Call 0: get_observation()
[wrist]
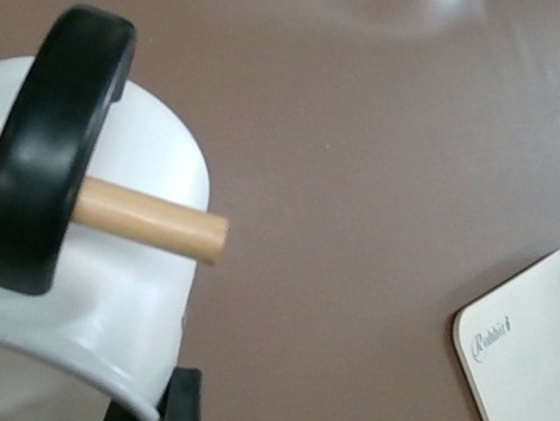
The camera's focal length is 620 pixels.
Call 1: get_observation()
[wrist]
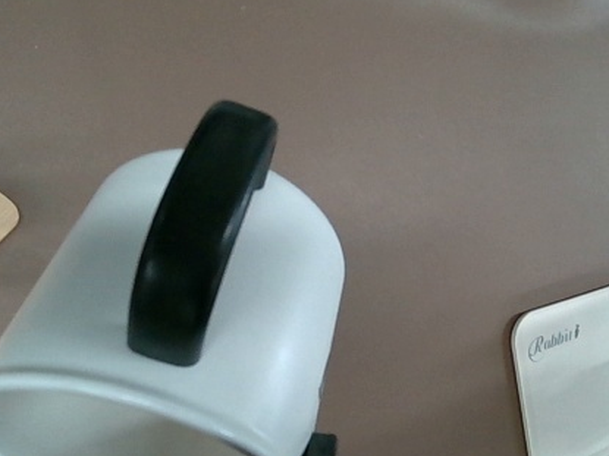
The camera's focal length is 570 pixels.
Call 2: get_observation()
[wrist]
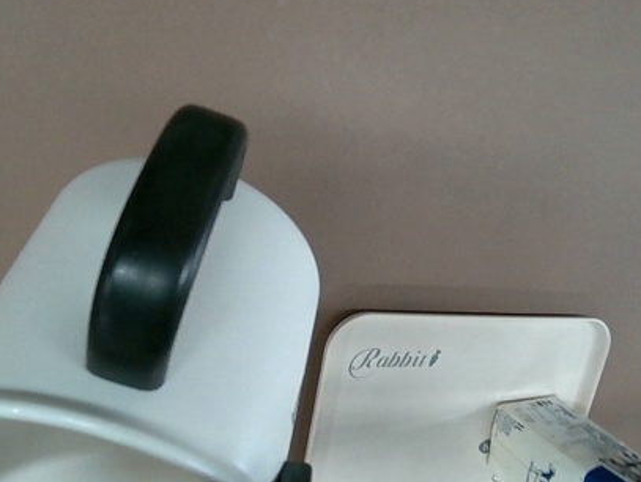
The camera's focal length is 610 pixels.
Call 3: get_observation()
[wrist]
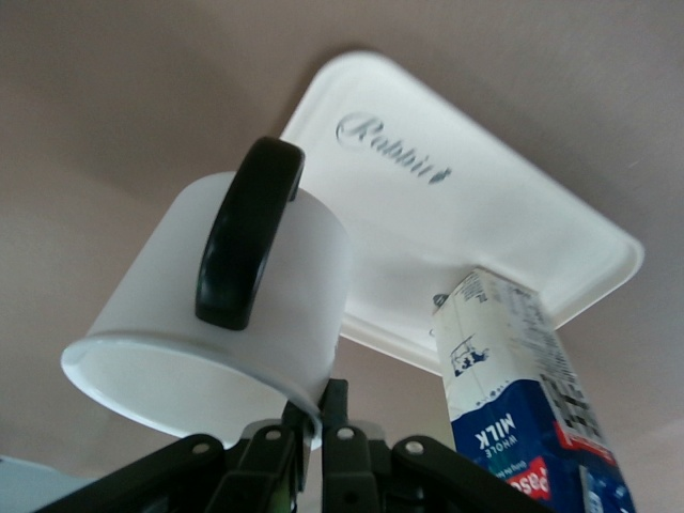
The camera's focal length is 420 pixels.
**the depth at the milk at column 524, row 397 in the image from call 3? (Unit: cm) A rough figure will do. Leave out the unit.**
26

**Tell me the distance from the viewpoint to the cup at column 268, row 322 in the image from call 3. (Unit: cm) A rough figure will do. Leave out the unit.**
13

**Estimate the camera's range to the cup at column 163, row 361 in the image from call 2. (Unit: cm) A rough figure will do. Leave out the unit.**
11

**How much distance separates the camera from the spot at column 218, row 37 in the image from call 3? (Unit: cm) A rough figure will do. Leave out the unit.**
24

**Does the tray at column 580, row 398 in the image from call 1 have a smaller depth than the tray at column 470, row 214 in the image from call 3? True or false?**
false

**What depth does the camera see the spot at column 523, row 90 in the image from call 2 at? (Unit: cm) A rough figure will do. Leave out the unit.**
50

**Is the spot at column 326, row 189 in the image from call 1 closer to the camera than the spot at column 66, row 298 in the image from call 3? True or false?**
false

